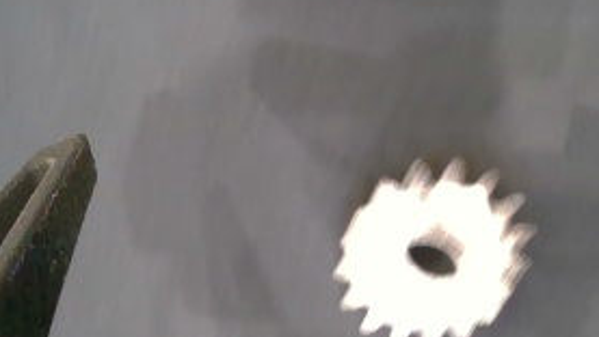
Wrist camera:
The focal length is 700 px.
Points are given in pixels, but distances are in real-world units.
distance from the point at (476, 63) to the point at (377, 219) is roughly 47 millimetres
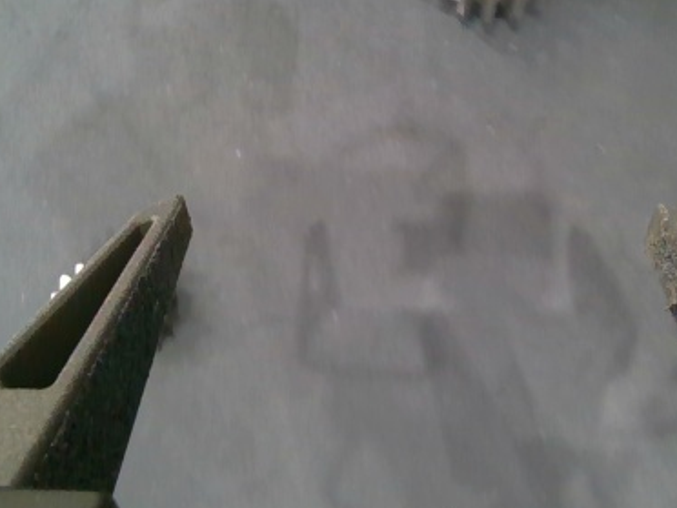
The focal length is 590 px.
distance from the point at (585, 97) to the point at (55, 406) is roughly 214 millimetres
